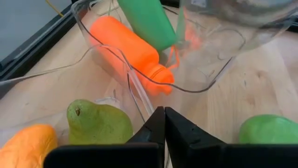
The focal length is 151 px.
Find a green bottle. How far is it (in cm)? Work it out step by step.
Location: (149, 21)
Endpoints: (132, 29), (165, 11)
Size in pixels = sqrt((165 - 132)^2 + (29 - 11)^2) = 38 px
Physical size: about 6.8 cm
Depth = focal length * physical size / size in pixels = 151 * 6.8 / 38 = 27.0 cm
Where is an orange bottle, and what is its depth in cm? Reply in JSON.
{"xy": [135, 53], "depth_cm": 24.4}
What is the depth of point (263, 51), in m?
0.384
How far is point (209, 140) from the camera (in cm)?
6.1
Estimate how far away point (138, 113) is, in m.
0.261
